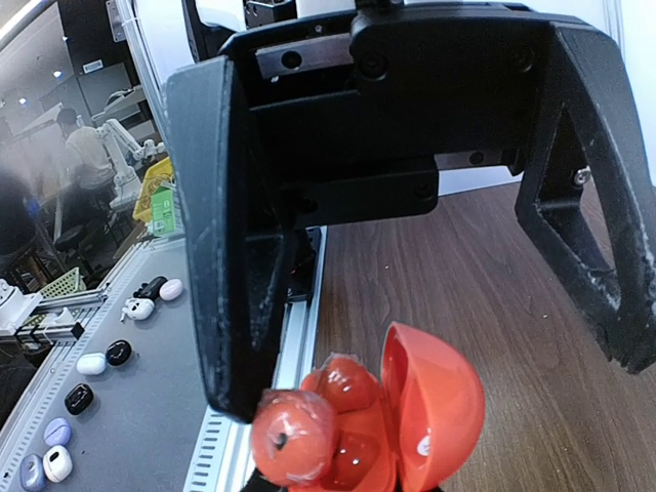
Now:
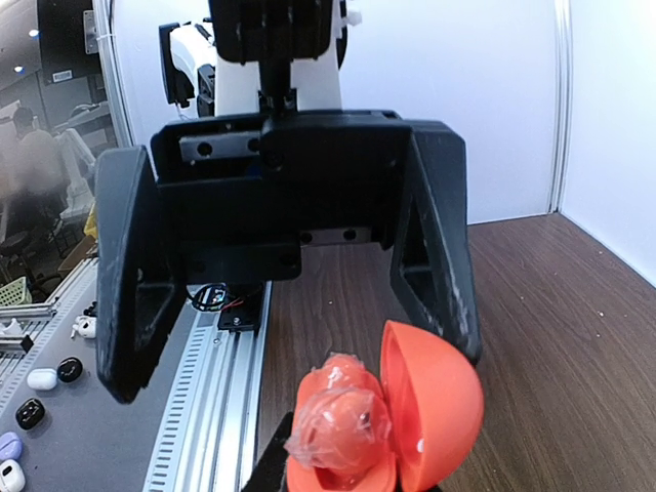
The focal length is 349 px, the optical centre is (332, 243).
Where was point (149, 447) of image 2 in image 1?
[196, 427]
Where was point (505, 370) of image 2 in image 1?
[576, 334]
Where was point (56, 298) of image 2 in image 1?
[107, 284]
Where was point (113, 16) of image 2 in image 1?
[135, 1]
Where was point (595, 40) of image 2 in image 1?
out of view
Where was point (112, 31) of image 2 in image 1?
[136, 14]
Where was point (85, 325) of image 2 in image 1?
[134, 307]
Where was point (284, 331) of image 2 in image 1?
[338, 300]
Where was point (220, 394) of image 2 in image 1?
hidden
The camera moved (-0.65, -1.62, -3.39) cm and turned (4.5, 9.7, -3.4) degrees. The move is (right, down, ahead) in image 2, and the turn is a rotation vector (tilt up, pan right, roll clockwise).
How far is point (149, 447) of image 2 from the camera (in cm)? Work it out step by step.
Match in image 1: (196, 427)
Lens distortion: too large to triangulate
Depth: about 33.1 cm
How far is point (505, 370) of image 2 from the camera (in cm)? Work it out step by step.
Match in image 1: (576, 334)
Lens distortion: too large to triangulate
Depth: about 38.7 cm
